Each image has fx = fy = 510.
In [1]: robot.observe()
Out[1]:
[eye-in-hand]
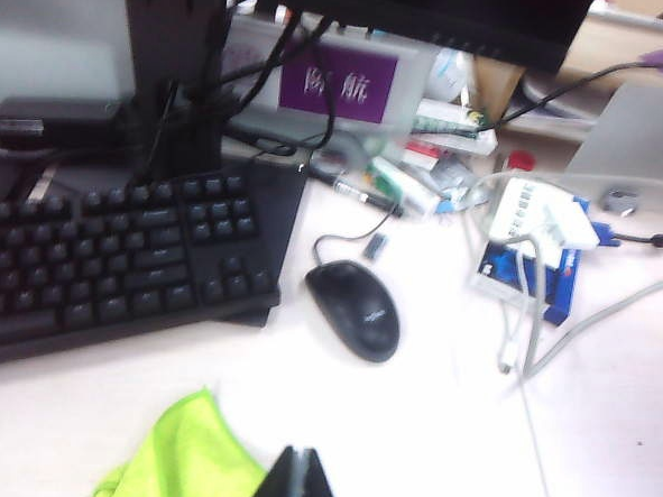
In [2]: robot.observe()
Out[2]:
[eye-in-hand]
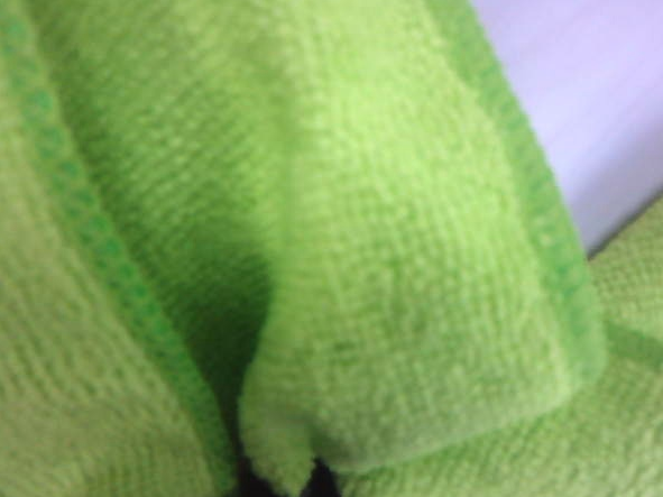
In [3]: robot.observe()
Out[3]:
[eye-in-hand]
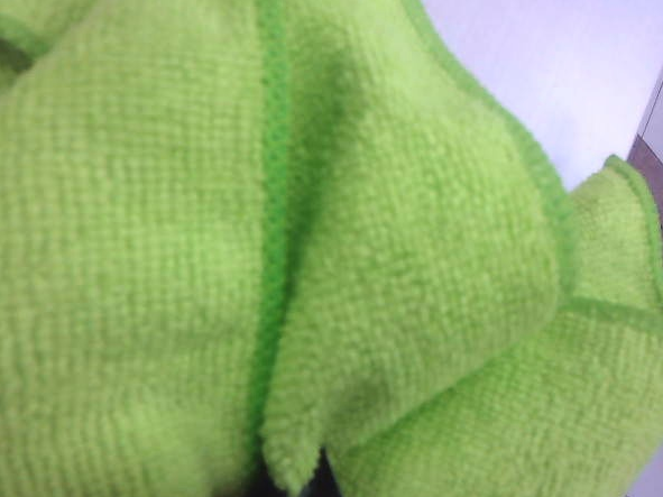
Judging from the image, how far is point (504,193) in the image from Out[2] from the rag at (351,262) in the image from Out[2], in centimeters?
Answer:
2.8 cm
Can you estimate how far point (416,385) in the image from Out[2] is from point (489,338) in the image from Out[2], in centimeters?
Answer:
1.3 cm
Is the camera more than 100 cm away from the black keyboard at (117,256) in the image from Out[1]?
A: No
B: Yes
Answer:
A
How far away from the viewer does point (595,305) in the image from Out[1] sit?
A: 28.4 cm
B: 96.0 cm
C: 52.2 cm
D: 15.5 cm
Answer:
C
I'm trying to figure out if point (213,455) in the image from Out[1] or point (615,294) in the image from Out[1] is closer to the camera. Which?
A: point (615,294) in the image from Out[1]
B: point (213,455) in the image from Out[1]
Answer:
B
